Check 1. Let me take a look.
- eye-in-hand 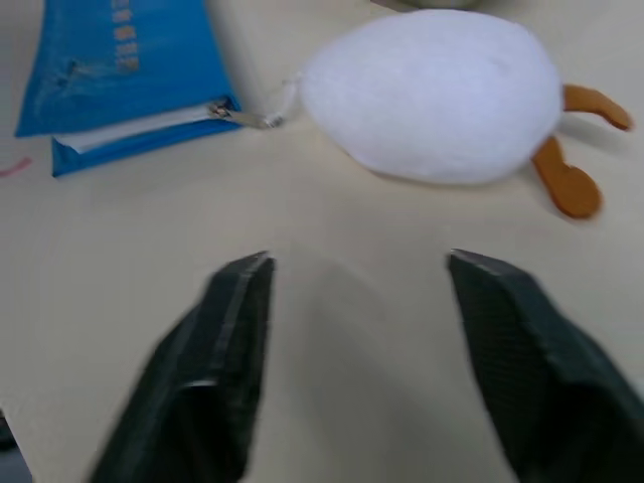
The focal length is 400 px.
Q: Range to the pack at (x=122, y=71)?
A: 19.0 cm
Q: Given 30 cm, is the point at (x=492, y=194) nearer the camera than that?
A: yes
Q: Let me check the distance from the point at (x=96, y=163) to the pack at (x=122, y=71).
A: 5.3 cm
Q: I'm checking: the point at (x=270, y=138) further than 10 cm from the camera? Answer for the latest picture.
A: yes
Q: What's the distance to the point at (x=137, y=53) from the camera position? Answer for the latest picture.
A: 19.7 cm
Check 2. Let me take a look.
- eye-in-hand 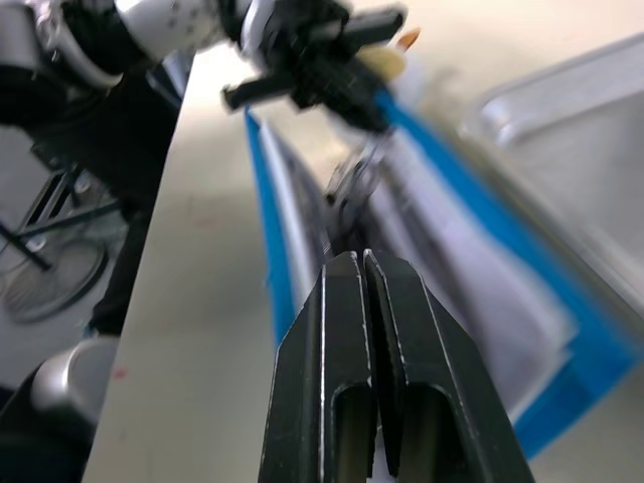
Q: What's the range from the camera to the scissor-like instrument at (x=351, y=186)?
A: 21.0 cm
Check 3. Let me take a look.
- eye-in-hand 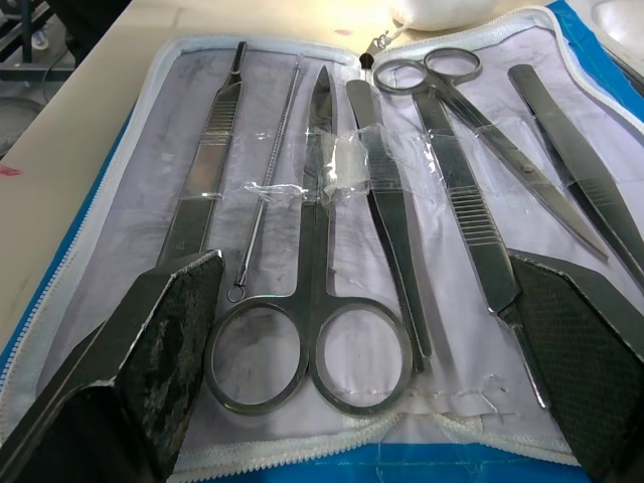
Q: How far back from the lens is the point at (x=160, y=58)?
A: 15.8 cm
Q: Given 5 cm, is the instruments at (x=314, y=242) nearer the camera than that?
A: no
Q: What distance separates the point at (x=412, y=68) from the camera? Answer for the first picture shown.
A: 12.8 cm
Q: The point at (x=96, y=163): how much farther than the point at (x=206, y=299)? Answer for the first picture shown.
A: 9.9 cm
